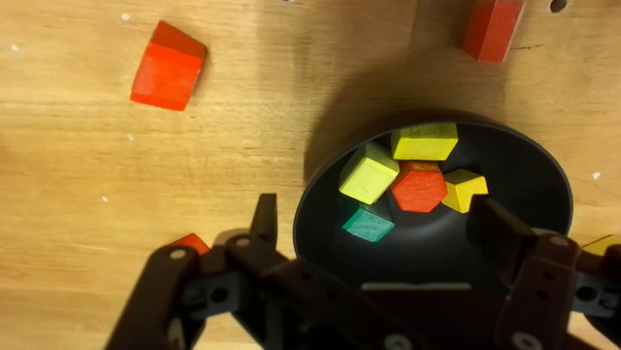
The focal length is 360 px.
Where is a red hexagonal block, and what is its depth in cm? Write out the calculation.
Position in the image: (419, 185)
Edge pixels: (391, 187), (446, 187)
Apparent size = 446 - 391 = 55 px
Physical size ≈ 3.7 cm
Depth = focal length * physical size / apparent size = 360 * 3.7 / 55 = 24.2 cm
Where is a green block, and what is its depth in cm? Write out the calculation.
Position in the image: (367, 219)
Edge pixels: (343, 219), (391, 218)
Apparent size = sqrt((391 - 343)^2 + (219 - 218)^2) = 48 px
Physical size ≈ 3.5 cm
Depth = focal length * physical size / apparent size = 360 * 3.5 / 48 = 26.2 cm
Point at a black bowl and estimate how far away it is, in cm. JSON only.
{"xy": [423, 254], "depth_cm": 29.4}
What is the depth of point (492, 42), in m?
0.194
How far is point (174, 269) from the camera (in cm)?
9.9
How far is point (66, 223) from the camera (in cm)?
32.8
